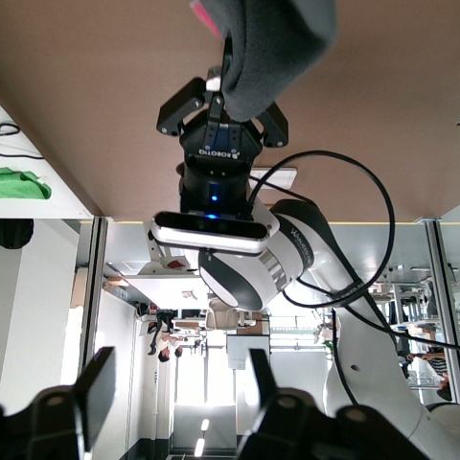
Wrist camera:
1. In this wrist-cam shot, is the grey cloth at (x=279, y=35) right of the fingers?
yes
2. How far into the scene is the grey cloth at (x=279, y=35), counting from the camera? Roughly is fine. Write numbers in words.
ten inches
